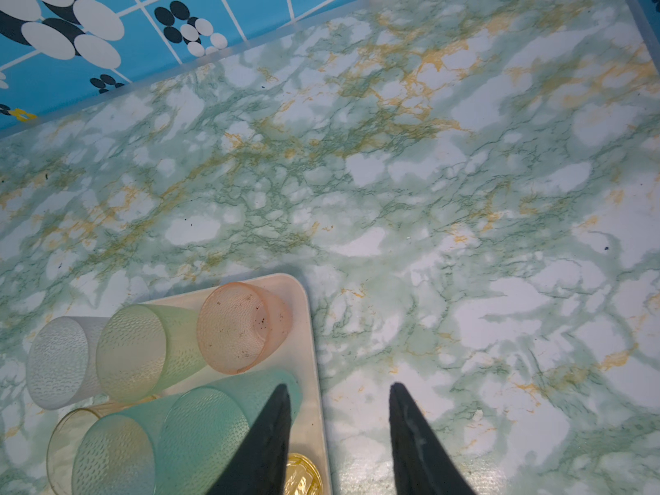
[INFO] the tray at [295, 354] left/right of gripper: Left
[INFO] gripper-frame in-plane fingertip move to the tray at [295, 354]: Left: 2 in, down: 6 in
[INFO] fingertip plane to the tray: 6 in
